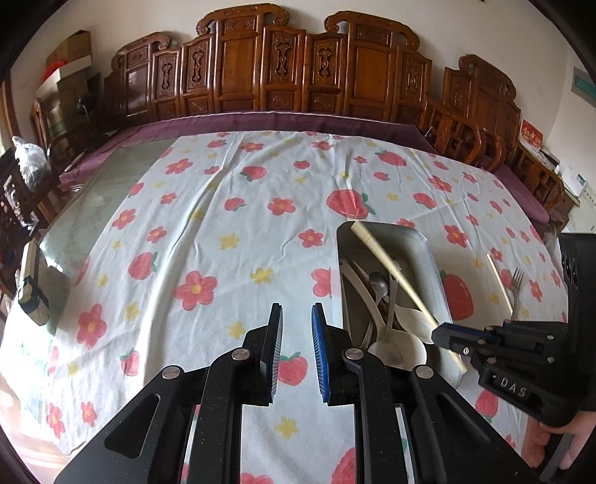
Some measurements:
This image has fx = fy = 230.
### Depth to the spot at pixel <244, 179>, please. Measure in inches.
Approximately 16.3 in

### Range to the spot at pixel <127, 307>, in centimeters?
Approximately 23.8 cm

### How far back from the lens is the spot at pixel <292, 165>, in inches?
Approximately 17.7 in

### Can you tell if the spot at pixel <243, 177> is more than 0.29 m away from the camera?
Yes

